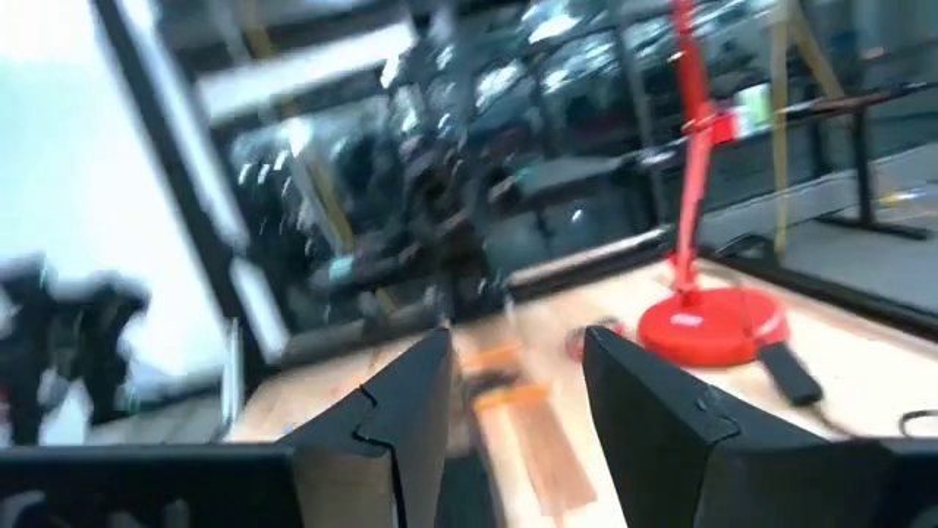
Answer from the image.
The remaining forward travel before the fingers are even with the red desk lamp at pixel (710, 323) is 34.4 cm.
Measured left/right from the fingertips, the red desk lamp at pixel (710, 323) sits 22.9 cm to the right.
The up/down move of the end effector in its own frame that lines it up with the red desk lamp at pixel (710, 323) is 17.4 cm down.
